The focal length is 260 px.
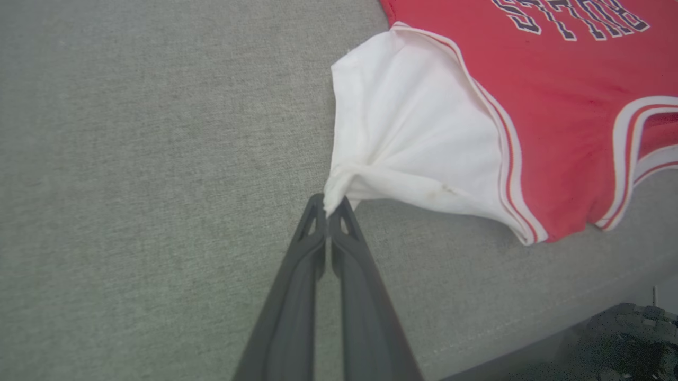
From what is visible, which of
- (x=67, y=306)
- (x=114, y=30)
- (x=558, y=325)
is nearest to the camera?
(x=67, y=306)

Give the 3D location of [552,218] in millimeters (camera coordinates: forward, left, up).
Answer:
(147, -126, -21)

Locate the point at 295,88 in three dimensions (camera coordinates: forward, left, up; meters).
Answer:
(0.166, 0.027, 0.060)

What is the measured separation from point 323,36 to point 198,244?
16.0 cm

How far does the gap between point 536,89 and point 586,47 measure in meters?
0.081

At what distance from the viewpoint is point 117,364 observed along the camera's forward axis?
110 millimetres

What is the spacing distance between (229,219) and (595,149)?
23.4 centimetres

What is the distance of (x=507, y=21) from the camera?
0.649ft

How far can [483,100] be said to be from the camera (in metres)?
0.154

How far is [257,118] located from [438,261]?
0.134 metres

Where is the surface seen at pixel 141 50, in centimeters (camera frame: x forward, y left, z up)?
(17.1, 13.4, 9.1)

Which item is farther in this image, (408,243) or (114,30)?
(114,30)

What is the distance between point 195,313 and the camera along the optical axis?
12.0 cm

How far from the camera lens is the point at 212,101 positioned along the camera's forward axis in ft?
0.518

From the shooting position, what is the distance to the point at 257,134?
0.152 meters

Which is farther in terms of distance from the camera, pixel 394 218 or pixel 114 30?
pixel 114 30

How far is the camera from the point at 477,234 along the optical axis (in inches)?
5.84

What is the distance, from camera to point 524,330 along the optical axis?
0.136 meters

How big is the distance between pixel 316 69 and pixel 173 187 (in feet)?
0.373

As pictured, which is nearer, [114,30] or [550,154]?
[550,154]

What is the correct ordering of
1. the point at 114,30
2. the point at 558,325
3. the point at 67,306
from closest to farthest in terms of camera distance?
1. the point at 67,306
2. the point at 558,325
3. the point at 114,30

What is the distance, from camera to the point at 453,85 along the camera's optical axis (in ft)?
0.519

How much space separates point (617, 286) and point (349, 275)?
0.193 meters
